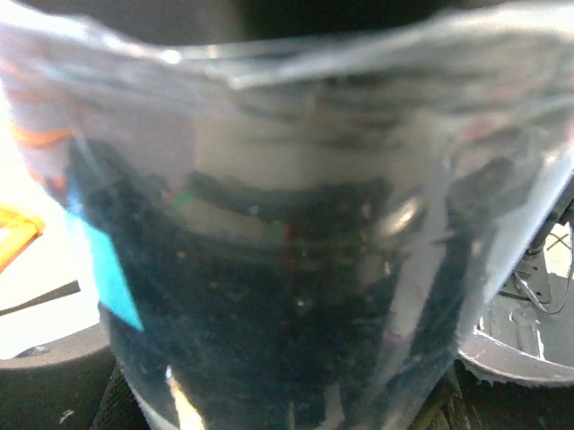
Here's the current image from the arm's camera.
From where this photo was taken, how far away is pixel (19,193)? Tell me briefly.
Roughly 56.0cm from the viewpoint.
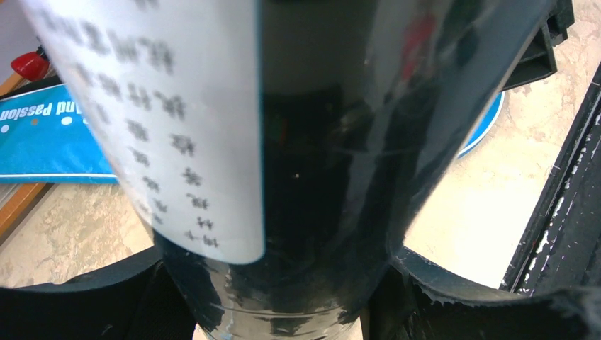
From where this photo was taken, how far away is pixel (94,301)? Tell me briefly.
Roughly 6.1cm from the viewpoint.
